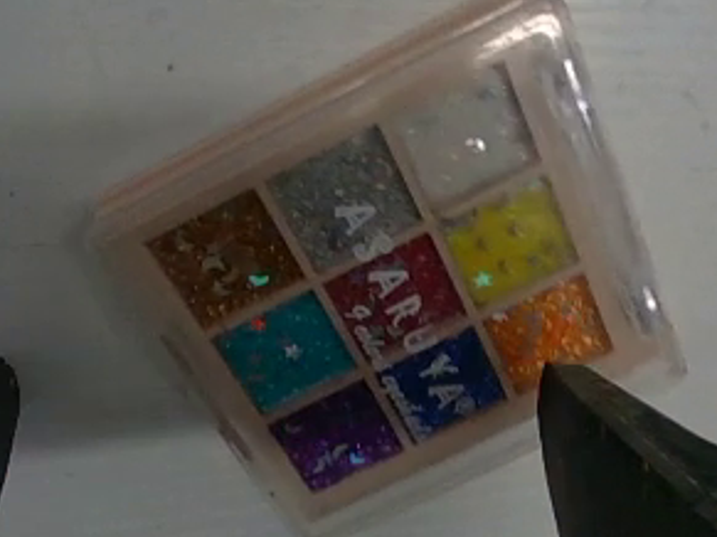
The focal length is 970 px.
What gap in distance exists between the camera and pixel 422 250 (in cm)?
15.0

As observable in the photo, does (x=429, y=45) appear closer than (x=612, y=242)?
Yes

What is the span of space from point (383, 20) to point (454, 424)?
6.9cm

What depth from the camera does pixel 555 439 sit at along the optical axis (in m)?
0.143

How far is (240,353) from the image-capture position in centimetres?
15.1

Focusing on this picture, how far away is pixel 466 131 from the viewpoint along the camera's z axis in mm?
144

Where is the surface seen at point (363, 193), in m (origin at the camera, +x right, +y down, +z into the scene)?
(0.001, -0.011, 0.144)

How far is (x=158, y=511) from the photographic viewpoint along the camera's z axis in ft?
0.556

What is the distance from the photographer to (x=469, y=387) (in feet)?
0.532

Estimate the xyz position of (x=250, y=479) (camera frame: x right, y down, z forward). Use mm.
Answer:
(-19, 37, 168)

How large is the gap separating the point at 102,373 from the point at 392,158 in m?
0.057

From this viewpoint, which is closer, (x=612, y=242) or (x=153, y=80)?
(x=153, y=80)

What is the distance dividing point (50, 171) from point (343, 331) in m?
0.051

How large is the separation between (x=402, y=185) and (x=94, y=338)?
2.10 inches

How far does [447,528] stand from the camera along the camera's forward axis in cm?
18.4

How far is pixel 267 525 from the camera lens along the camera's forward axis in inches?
6.94

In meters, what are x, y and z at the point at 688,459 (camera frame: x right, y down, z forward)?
(0.035, 0.020, 0.103)

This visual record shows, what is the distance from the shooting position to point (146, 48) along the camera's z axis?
0.426 feet

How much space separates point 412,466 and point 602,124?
0.066 m

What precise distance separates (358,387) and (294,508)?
29 mm
